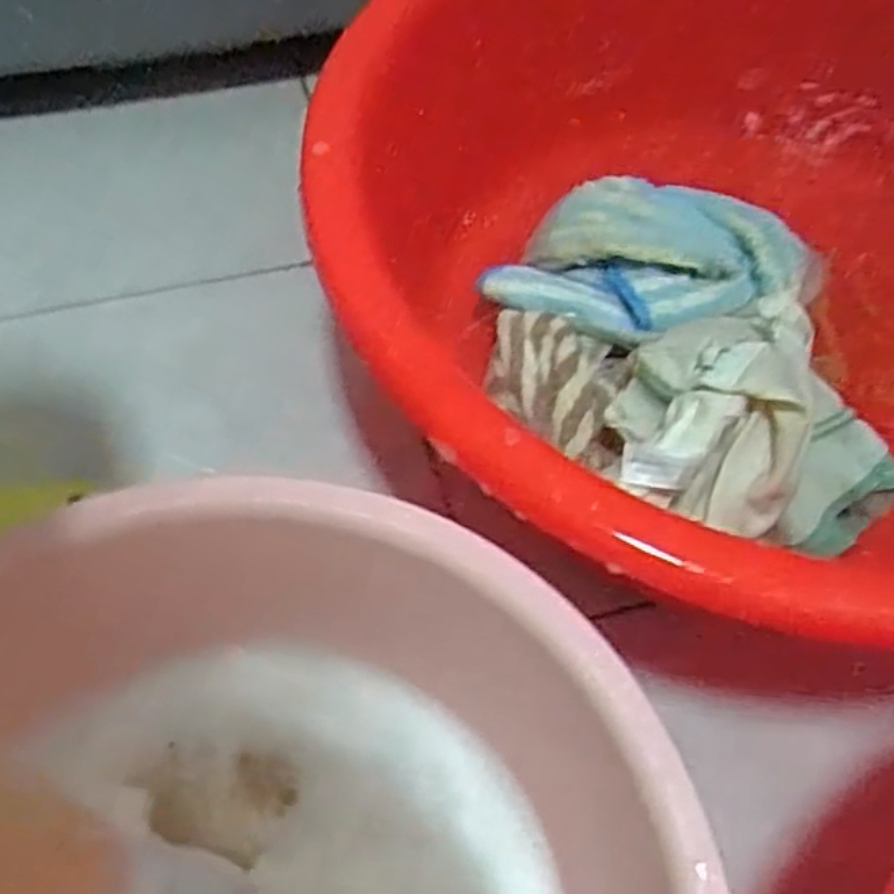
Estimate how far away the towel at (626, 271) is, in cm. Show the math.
Endpoints: (527, 243), (811, 296)
True span ≈ 17.1 cm
Span in the image = √((811 - 527)² + (296 - 243)²) = 289 px
Focal length ≈ 910 px
Distance = focal length · true span / span in the image = 910 · 17.1 / 289 = 53.8 cm
